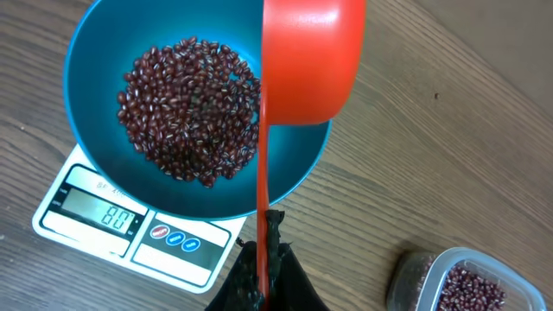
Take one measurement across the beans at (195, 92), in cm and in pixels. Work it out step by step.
True size ≈ 11.8 cm
Edge pixels: (172, 177), (209, 41)
Apparent size = √((209 - 172)² + (177 - 41)²) = 141 px
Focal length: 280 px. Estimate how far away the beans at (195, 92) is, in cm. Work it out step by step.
Distance from the camera = focal length · true size / apparent size = 280 · 11.8 / 141 = 23.4 cm
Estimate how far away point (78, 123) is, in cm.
15.7
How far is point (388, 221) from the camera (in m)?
0.33
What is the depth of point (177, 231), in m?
0.24
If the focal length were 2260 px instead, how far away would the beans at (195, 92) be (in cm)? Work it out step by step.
Distance from the camera = focal length · true size / apparent size = 2260 · 11.8 / 141 = 189.1 cm
